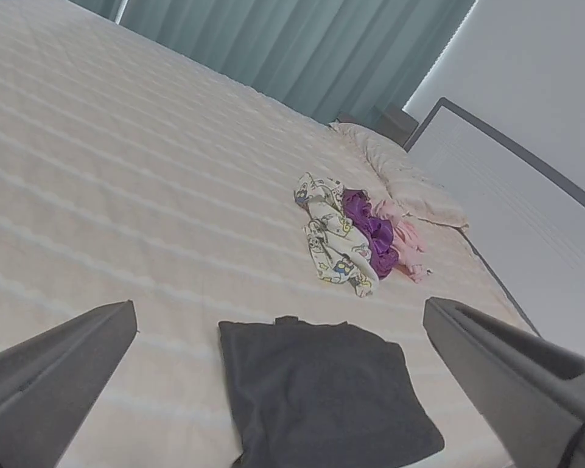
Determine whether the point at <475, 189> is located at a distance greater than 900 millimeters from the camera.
Yes.
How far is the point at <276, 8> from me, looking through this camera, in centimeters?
It's 135.7 centimeters away.
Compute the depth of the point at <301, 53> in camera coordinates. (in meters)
1.545 meters or so.
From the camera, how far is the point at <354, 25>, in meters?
About 1.475 meters from the camera.
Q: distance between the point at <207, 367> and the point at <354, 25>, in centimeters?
Straight line: 176.4 centimeters.
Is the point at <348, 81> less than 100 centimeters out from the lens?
No.
